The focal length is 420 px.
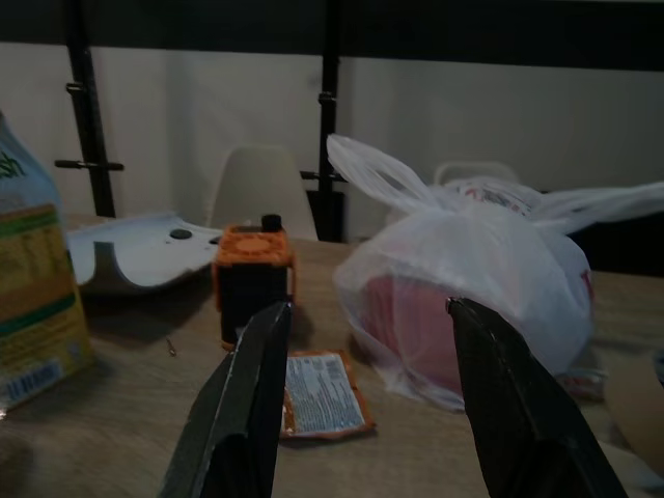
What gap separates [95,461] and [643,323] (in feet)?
1.60

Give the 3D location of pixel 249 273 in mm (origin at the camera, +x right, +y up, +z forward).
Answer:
(-63, -23, 325)

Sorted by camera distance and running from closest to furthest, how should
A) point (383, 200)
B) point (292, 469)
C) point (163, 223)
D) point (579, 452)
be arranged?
point (579, 452) < point (292, 469) < point (383, 200) < point (163, 223)

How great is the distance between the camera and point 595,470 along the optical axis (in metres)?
0.06

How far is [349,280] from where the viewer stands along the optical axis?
32.5cm

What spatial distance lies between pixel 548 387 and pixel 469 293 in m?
0.21

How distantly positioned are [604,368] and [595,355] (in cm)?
1.9

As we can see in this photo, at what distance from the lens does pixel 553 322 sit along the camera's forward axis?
0.28m

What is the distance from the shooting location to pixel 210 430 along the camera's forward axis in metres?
0.07

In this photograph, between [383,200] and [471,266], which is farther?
[383,200]

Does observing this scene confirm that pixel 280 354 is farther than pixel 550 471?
Yes

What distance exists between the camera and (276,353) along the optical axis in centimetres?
9.3

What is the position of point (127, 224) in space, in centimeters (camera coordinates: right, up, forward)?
(-26.4, 2.4, 54.7)

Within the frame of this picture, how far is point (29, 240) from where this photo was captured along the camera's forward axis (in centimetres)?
26.2

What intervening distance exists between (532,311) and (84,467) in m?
0.28

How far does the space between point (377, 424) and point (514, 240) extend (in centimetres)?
16.2

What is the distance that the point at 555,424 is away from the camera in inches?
2.64

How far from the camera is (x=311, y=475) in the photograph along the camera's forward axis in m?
0.24

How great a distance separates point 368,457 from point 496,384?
20.5 cm

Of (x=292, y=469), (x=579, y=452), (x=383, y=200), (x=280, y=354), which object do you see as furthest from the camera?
(x=383, y=200)

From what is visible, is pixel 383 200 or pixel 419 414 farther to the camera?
pixel 383 200

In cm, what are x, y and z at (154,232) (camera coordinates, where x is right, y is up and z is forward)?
(-23.6, 1.4, 56.2)

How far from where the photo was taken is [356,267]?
32.7 centimetres
